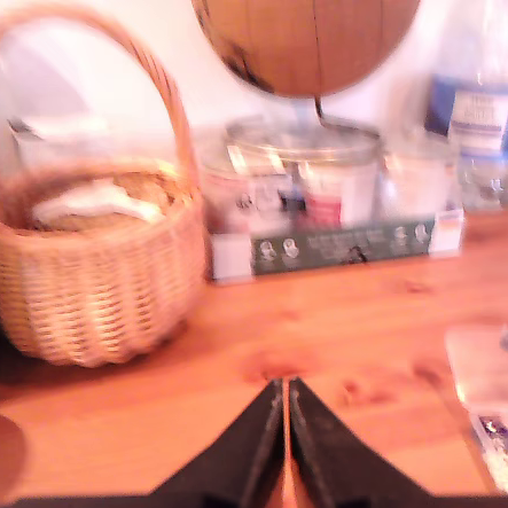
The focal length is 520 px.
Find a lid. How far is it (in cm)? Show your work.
Position in the image: (297, 142)
Edge pixels: (229, 136), (380, 147)
Apparent size = √((380 - 229)² + (147 - 136)²) = 151 px
Real size ≈ 18.5 cm
Depth = focal length · real size / apparent size = 520 · 18.5 / 151 = 63.7 cm
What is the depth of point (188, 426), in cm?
37.3
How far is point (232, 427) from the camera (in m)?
0.104
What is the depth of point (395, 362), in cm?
44.3
